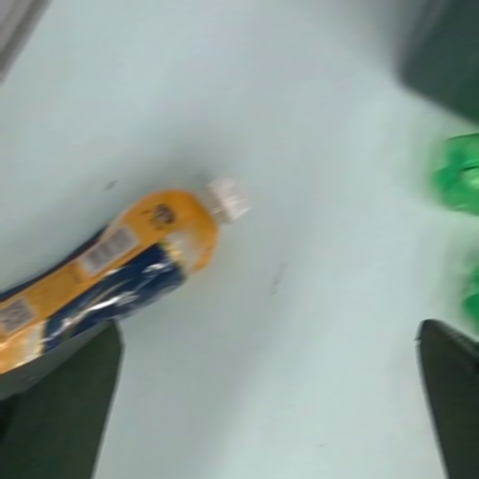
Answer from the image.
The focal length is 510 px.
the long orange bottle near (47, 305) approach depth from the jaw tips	9 cm
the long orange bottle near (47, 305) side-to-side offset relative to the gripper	13 cm left
